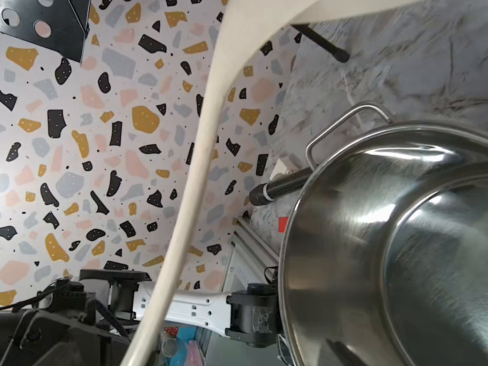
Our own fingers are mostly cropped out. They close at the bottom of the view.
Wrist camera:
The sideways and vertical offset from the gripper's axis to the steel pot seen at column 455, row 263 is 0.287m right and 0.137m down.
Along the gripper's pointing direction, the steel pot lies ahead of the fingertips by 0.208m.
